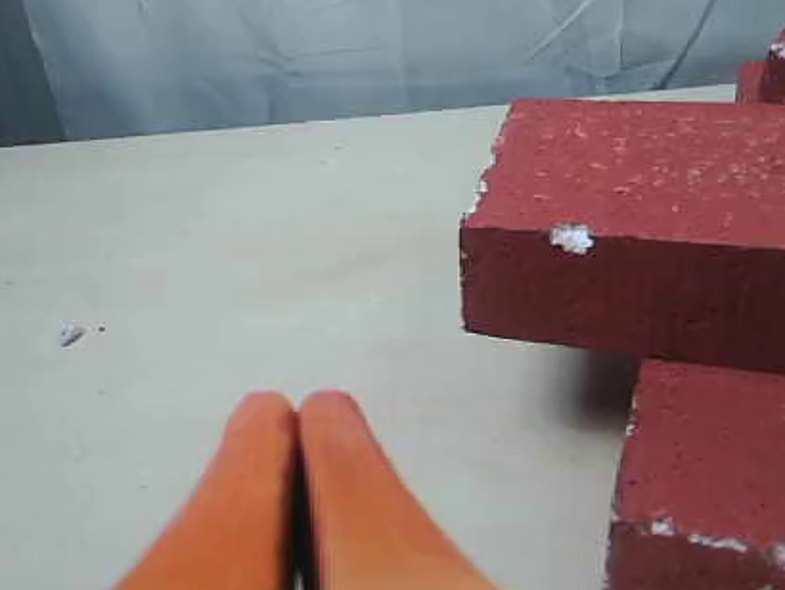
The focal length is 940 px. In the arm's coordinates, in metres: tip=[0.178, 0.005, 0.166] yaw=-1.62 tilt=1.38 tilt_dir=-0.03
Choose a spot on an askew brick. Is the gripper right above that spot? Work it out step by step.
Askew brick: at (724, 234)
Where the gripper would land: below the picture
Gap right in the picture ≈ 0.131 m
Gap up in the picture ≈ 0.168 m
Picture right, in the arm's axes = (cos(yaw), sin(yaw)) = (cos(-1.62), sin(-1.62)) = (-0.049, -0.999)
Picture up, in the arm's axes = (-sin(yaw), cos(yaw)) = (0.999, -0.049)
Move = gap right × picture right + gap up × picture up = 0.131 × (-0.049, -0.999) + 0.168 × (0.999, -0.049) = (0.161, -0.139) m
Goal = tip + move = (0.178, 0.005) + (0.161, -0.139) = (0.339, -0.134) m
Length of the move = √(0.161² + (-0.139)²) = 0.213 m
Lined up (within 0.02 m)? 0.213 ≥ 0.02, so no
